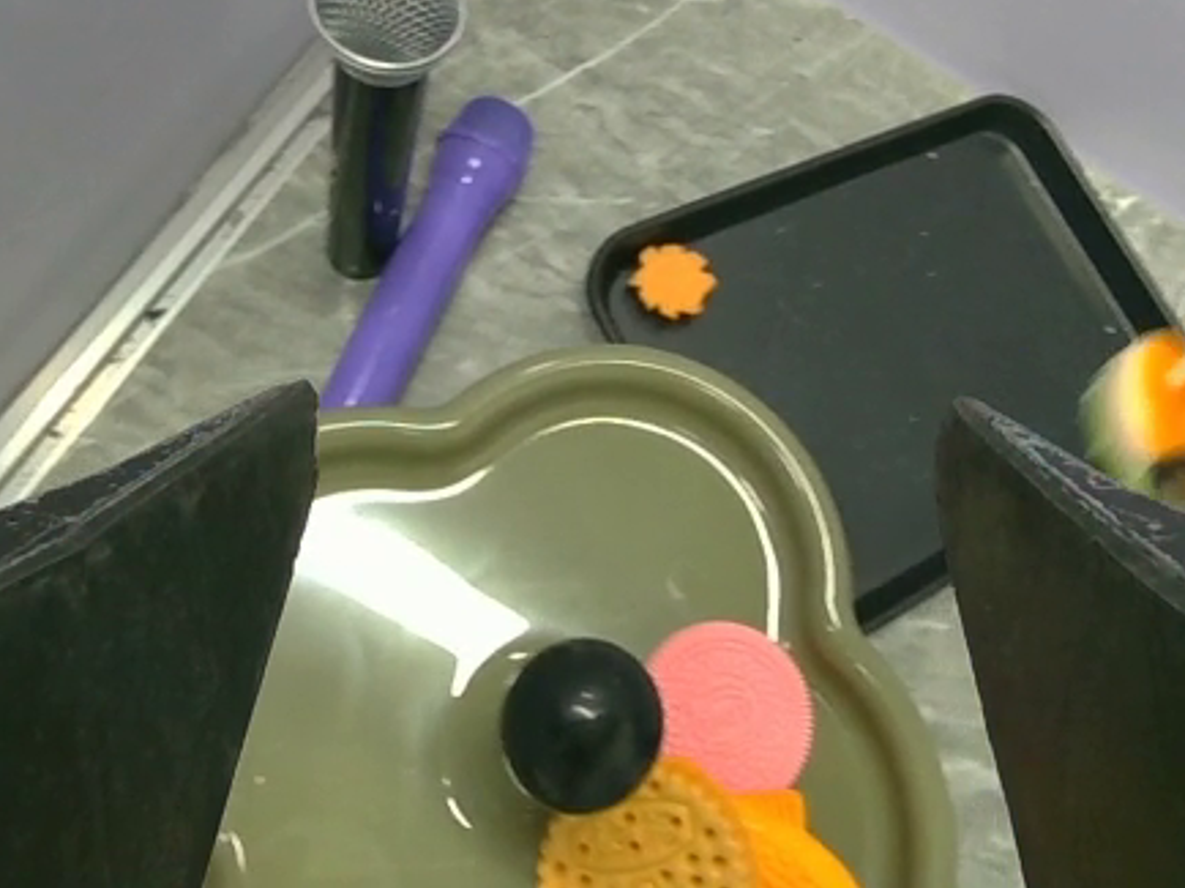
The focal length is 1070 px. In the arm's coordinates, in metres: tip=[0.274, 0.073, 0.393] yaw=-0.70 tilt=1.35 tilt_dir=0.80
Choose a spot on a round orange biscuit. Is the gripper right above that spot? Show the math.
Round orange biscuit: at (659, 862)
Going straight down, the gripper lands at: (479, 582)
Gap right in the picture ~ 0.040 m
Gap up in the picture ~ -0.061 m
Picture right, in the arm's axes = (cos(yaw), sin(yaw)) = (cos(-0.70), sin(-0.70)) = (0.765, -0.644)
Picture up, in the arm's axes = (-sin(yaw), cos(yaw)) = (0.644, 0.765)
Move = gap right * picture right + gap up * picture up = 0.040 * (0.765, -0.644) + (-0.061) * (0.644, 0.765) = (-0.009, -0.072) m
Goal = tip + move = (0.274, 0.073) + (-0.009, -0.072) = (0.265, 0.001) m
Length of the move = sqrt((-0.009)**2 + (-0.072)**2) = 0.073 m
Lined up (within 0.02 m)? 0.073 >= 0.02, so no
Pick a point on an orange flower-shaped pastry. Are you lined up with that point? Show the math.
Orange flower-shaped pastry: at (673, 282)
Going straight down, the gripper lands at: (479, 582)
Gap right in the picture ~ 0.120 m
Gap up in the picture ~ 0.207 m
Picture right, in the arm's axes = (cos(yaw), sin(yaw)) = (cos(-0.70), sin(-0.70)) = (0.765, -0.644)
Picture up, in the arm's axes = (-sin(yaw), cos(yaw)) = (0.644, 0.765)
Move = gap right * picture right + gap up * picture up = 0.120 * (0.765, -0.644) + 0.207 * (0.644, 0.765) = (0.225, 0.081) m
Goal = tip + move = (0.274, 0.073) + (0.225, 0.081) = (0.499, 0.154) m
Length of the move = sqrt(0.225**2 + 0.081**2) = 0.239 m
Lined up (within 0.02 m)? 0.239 >= 0.02, so no
